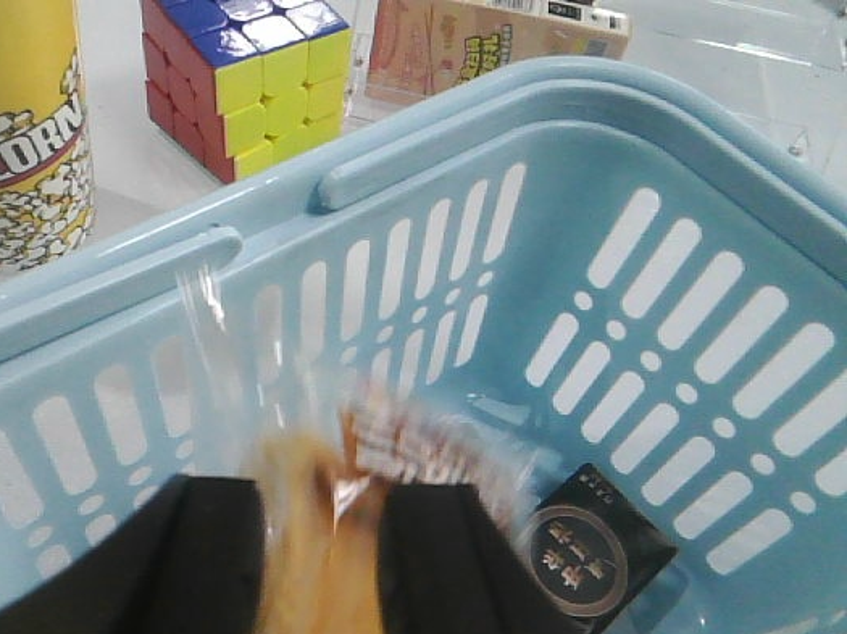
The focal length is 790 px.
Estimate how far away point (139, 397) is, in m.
0.26
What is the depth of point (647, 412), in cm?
34.6
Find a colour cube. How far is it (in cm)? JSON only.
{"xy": [246, 73], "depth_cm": 43.4}
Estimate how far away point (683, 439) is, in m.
0.33
